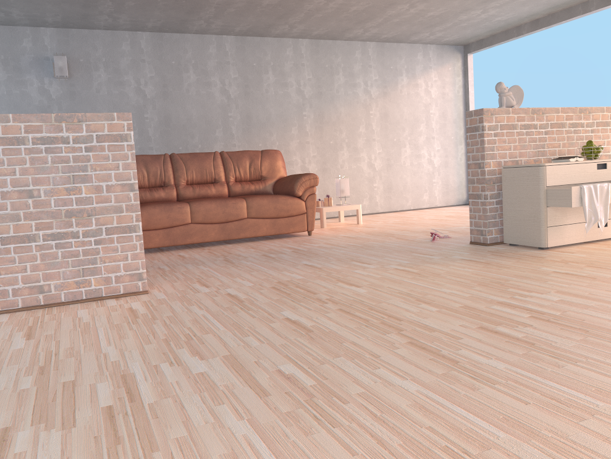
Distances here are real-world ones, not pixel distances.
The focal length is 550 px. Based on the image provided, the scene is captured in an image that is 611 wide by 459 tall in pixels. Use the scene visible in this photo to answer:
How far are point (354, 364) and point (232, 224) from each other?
12.2 ft

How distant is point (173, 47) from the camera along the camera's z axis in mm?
6753

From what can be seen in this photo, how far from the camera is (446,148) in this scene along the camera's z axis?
847cm

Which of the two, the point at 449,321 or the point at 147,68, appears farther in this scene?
the point at 147,68

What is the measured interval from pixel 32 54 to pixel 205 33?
2.00m

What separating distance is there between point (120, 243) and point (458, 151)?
655 centimetres

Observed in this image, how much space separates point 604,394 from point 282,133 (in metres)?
6.27

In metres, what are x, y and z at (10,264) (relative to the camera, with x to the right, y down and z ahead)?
(-1.59, 0.19, 2.96)

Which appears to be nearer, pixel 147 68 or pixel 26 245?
pixel 26 245

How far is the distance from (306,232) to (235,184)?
946 millimetres

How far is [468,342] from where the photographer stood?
78.0 inches

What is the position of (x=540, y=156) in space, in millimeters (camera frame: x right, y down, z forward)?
(1895, -591, 4406)

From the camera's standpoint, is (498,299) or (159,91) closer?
(498,299)

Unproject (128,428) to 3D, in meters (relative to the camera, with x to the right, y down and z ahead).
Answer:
(-0.47, 0.53, 1.46)

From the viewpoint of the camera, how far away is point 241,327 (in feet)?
7.80

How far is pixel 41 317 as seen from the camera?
2810 mm

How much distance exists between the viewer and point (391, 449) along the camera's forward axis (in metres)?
1.26

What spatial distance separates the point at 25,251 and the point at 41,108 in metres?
3.86

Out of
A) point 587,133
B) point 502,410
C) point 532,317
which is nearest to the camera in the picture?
point 502,410

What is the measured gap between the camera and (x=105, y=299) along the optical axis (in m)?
3.16

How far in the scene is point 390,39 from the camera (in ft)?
25.5

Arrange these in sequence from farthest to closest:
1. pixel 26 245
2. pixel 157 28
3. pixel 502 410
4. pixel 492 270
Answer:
pixel 157 28 → pixel 492 270 → pixel 26 245 → pixel 502 410

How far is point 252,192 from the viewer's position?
6063 mm
